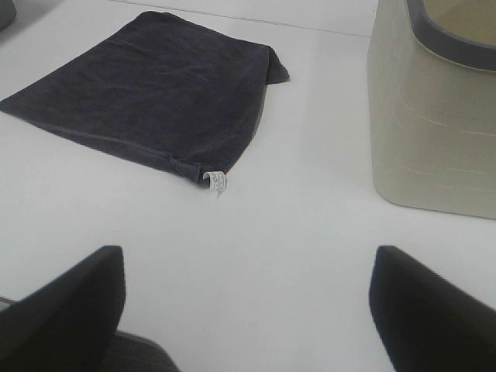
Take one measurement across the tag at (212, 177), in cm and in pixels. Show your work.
True size ≈ 2.8 cm
Endpoints: (205, 172), (224, 187)
Size in pixels = √((224 - 205)² + (187 - 172)²) = 24 px
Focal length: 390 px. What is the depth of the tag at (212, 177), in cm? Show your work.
Depth = focal length · true size / size in pixels = 390 · 2.8 / 24 = 45.5 cm
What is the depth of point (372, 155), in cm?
47.0
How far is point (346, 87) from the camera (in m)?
0.567
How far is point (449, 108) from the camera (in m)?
0.316
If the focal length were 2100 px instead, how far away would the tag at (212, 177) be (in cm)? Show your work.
Depth = focal length · true size / size in pixels = 2100 · 2.8 / 24 = 245.0 cm
